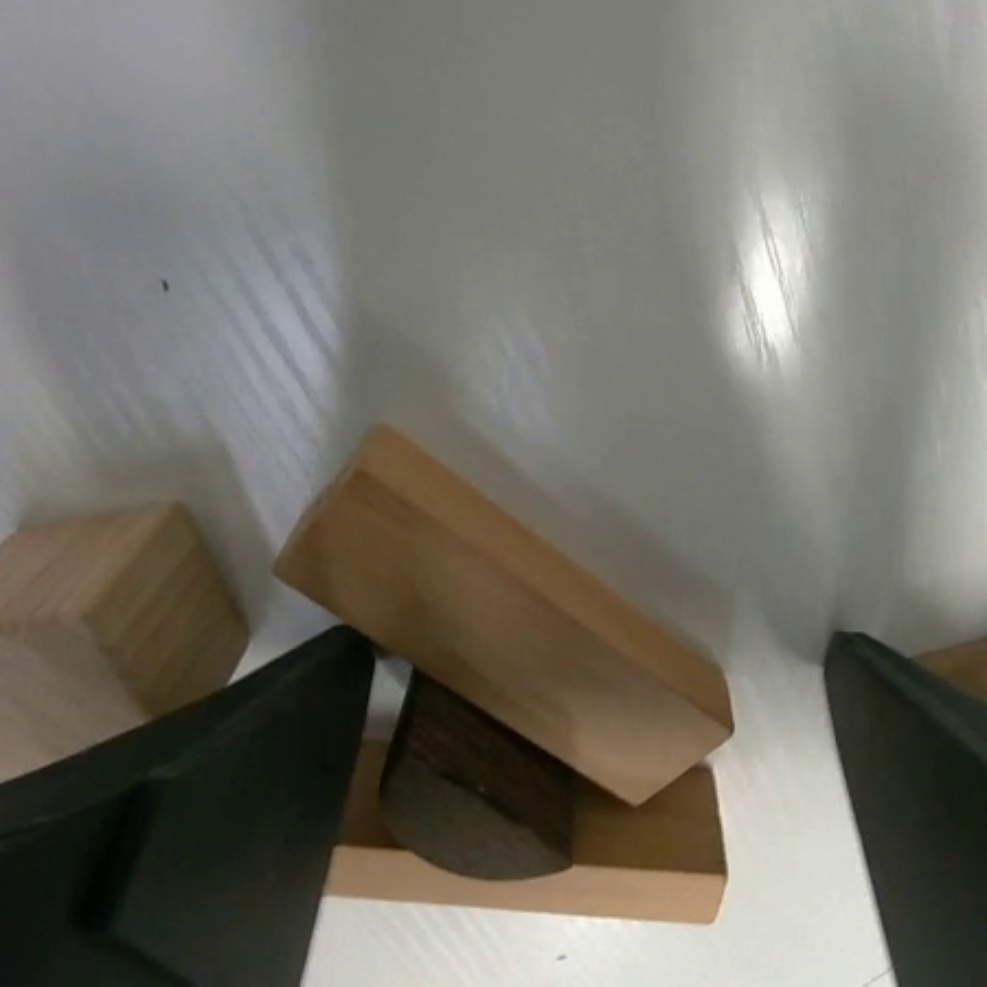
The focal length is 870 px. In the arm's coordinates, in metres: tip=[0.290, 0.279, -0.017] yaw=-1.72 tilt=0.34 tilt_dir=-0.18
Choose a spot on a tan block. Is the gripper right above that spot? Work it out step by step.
Tan block: pixel (99, 621)
Going straight down, the gripper lands at: (589, 653)
Error right in the image: about -0.064 m
Error up in the image: about 0.026 m
Image right, in the arm's axes = (cos(yaw), sin(yaw)) = (cos(-1.72), sin(-1.72)) = (-0.149, -0.989)
Image up, in the arm's axes = (-sin(yaw), cos(yaw)) = (0.989, -0.149)
Move = error right * image right + error up * image up = -0.064 * (-0.149, -0.989) + 0.026 * (0.989, -0.149) = (0.035, 0.059) m
New position = tip + move = (0.290, 0.279) + (0.035, 0.059) = (0.325, 0.338) m
Distance to move = sqrt(0.035^2 + 0.059^2) = 0.069 m
Lined up (within 0.02 m)? 0.069 >= 0.02, so no
